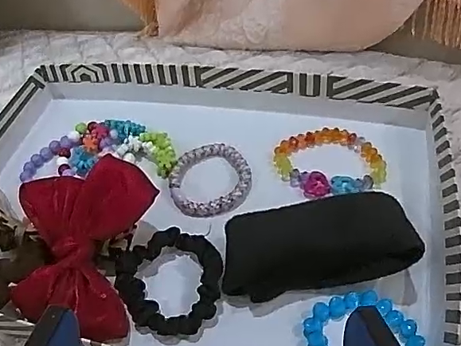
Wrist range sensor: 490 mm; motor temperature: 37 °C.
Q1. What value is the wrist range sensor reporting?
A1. The wrist range sensor is reporting 490 mm.

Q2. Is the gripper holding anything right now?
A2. No, the gripper does not appear to be holding anything.

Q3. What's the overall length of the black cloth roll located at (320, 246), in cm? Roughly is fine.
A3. 10 centimeters.

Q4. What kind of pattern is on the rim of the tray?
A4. The rim has a dark and light striped geometric pattern.

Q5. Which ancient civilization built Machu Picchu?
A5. Machu Picchu was built by the Inca.

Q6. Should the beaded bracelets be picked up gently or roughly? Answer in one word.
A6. Gently

